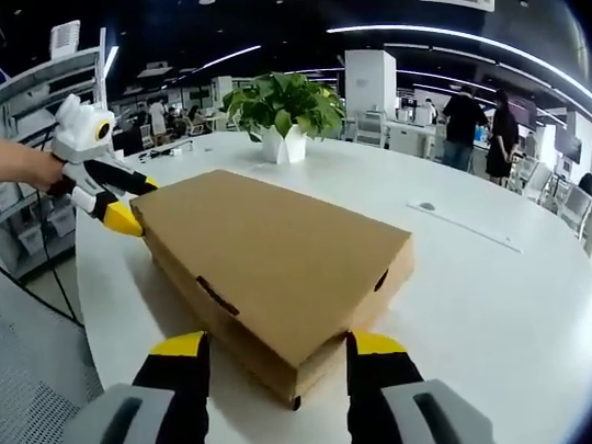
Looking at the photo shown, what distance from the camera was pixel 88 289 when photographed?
21.9 cm

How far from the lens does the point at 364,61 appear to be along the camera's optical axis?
174.13 inches

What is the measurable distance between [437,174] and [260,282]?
0.81 meters

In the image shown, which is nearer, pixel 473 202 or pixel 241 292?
pixel 241 292

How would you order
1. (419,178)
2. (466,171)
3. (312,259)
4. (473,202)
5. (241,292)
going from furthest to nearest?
(466,171)
(419,178)
(473,202)
(312,259)
(241,292)

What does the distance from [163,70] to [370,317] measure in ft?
23.30

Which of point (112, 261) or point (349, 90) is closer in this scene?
point (112, 261)

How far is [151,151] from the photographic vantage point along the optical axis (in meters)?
1.06

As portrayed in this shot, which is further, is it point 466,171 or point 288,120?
point 466,171

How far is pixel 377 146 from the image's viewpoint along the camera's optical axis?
2.97 metres

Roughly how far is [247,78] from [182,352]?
7.41 metres

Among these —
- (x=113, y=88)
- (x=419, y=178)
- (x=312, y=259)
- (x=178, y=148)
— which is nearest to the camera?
(x=312, y=259)

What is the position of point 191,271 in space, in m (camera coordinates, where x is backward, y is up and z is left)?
(-0.130, -0.030, 0.064)

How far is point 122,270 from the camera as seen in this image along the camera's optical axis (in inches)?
10.41

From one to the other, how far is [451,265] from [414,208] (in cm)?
18.9

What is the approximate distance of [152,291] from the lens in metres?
0.24

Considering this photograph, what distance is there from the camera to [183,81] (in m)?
5.43

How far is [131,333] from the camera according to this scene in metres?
0.18

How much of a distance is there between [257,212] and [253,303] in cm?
10.0

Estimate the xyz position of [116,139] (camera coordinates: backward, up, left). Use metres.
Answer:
(-1.888, 0.964, 1.964)

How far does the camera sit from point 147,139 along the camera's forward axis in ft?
14.61

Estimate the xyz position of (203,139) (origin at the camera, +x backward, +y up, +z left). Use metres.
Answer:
(-1.398, 0.563, 0.610)

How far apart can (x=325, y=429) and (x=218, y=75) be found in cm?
750.6
